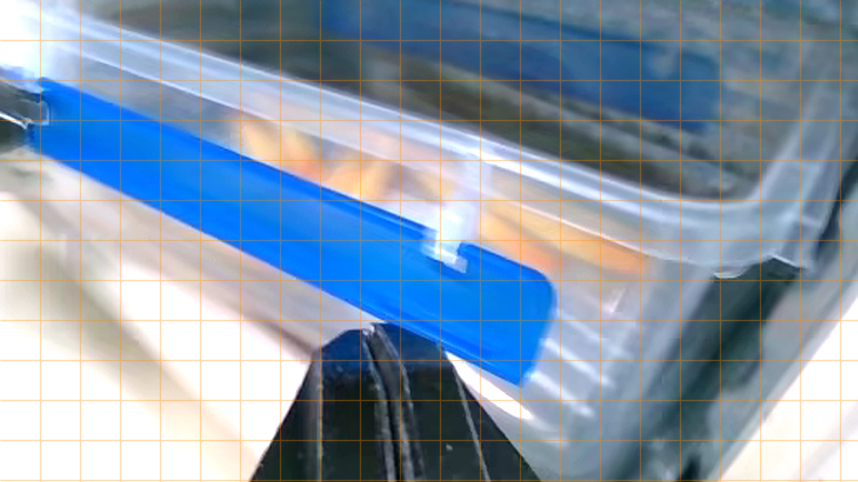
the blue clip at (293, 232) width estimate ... 1.7 cm
